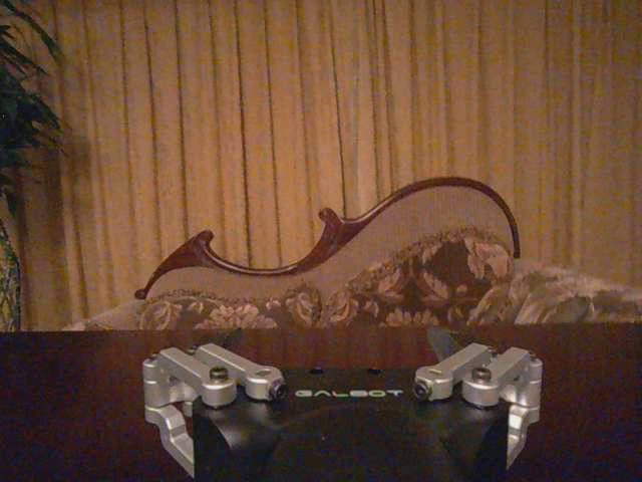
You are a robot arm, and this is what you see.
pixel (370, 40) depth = 2.13 m
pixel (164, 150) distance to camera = 2.26 m
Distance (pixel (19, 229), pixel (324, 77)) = 2.03 m
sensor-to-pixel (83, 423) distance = 0.33 m
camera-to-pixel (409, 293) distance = 1.41 m
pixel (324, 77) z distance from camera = 2.15 m
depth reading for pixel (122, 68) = 2.24 m
